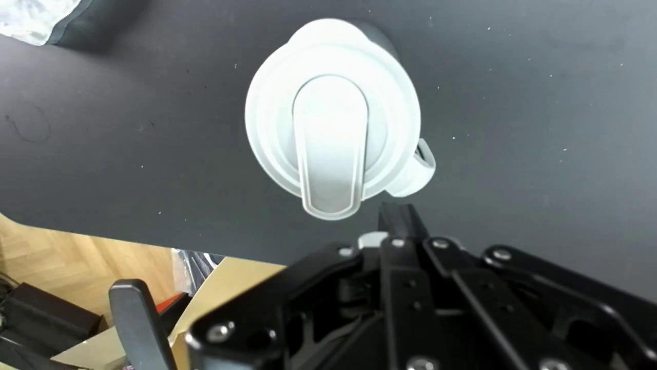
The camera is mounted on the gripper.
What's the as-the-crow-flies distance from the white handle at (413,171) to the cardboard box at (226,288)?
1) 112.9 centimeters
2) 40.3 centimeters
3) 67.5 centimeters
3)
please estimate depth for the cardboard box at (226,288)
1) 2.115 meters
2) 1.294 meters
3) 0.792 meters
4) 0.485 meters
3)
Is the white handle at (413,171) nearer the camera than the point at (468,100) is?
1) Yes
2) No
1)
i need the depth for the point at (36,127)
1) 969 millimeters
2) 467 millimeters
2)
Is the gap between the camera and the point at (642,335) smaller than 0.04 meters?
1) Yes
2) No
2)
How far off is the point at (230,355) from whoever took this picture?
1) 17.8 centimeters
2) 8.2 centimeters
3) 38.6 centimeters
2)
